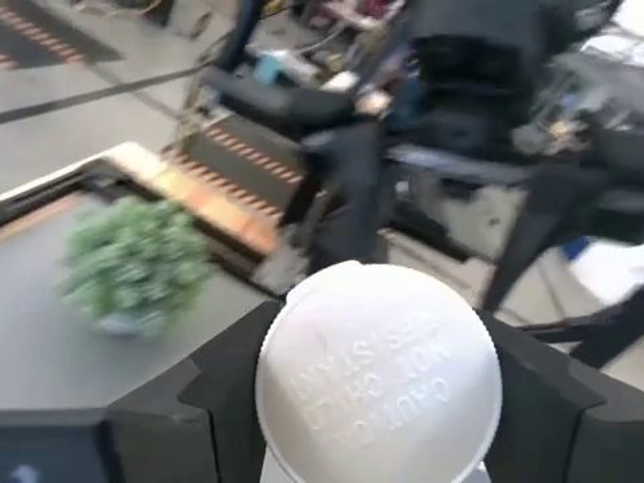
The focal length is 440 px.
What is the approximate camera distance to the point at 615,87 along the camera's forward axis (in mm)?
3868

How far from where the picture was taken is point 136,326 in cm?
43.2

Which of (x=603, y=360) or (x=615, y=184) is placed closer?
(x=615, y=184)

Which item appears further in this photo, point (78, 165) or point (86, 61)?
point (86, 61)

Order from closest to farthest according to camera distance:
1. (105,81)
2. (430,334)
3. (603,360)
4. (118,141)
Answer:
(430,334) < (603,360) < (118,141) < (105,81)

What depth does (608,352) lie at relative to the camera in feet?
1.799

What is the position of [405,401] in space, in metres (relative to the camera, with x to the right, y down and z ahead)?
(0.015, 0.028, 0.076)

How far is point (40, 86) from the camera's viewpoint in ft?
7.685

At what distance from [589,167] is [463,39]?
0.255 feet

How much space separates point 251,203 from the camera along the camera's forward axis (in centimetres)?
234.7

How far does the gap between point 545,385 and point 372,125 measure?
6.76 inches

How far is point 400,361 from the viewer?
7.6cm

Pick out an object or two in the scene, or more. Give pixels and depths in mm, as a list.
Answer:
- cap (379, 376): 76 mm

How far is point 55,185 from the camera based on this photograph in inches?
22.84

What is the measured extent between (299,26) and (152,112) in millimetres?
2283

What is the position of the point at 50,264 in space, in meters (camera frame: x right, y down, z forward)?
(-0.310, 0.027, 0.494)

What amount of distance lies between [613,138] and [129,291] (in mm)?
372

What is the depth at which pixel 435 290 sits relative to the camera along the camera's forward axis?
0.078 m
